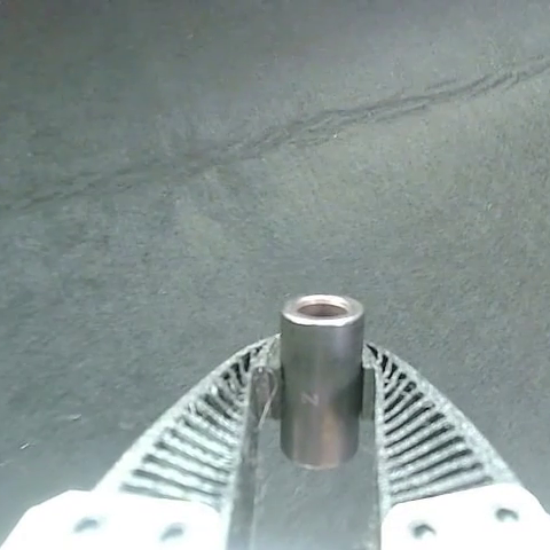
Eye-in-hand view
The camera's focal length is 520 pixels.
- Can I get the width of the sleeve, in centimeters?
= 2.0
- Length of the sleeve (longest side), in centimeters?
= 4.1
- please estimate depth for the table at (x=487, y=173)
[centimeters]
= 30.3
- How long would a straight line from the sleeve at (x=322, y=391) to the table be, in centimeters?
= 22.3
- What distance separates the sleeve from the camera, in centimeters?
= 11.8
